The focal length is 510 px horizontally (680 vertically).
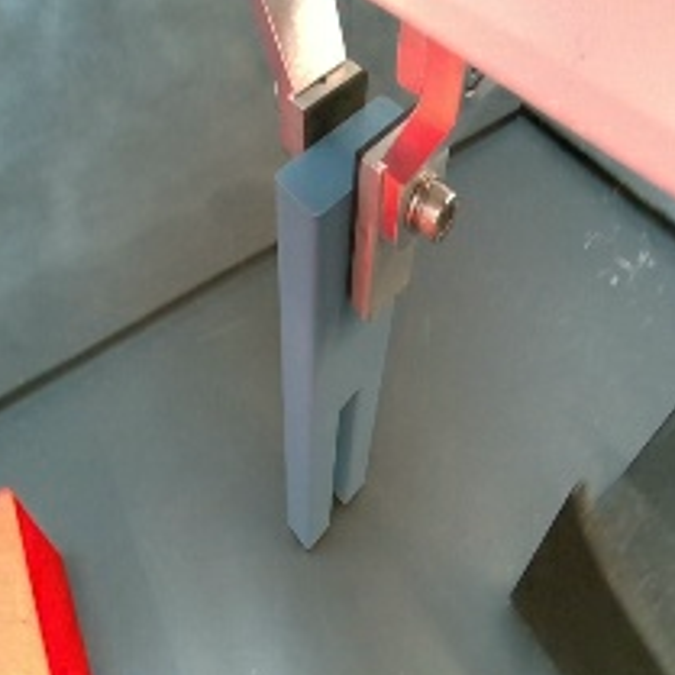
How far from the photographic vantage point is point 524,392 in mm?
284

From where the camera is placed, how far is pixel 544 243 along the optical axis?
0.346 m

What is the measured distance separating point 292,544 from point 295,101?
16.3cm

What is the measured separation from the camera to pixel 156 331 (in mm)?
305

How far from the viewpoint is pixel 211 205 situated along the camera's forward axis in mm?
316

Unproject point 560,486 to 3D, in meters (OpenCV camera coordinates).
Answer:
(0.112, 0.056, 0.256)

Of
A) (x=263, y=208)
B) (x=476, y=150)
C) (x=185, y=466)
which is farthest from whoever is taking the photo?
(x=476, y=150)

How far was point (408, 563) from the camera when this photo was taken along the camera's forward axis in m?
0.235

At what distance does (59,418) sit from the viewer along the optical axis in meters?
0.273

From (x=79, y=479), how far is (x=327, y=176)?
7.89 inches

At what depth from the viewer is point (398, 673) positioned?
211 mm

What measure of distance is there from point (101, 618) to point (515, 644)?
0.184m

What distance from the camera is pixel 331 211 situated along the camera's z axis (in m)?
0.124

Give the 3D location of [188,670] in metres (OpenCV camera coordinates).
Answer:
(-0.064, 0.107, 0.209)

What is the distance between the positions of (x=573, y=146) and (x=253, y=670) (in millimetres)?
355

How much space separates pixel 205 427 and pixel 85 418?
0.223 ft

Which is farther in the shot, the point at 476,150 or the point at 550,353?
the point at 476,150

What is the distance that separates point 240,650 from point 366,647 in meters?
0.055

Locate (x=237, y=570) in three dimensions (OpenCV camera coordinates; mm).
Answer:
(-47, 82, 232)

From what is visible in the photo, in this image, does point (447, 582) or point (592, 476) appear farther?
point (592, 476)

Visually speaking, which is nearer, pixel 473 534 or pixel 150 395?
pixel 473 534

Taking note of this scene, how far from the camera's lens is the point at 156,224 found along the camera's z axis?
0.992 ft

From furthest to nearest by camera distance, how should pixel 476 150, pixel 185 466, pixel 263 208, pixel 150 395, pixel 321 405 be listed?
1. pixel 476 150
2. pixel 263 208
3. pixel 150 395
4. pixel 185 466
5. pixel 321 405
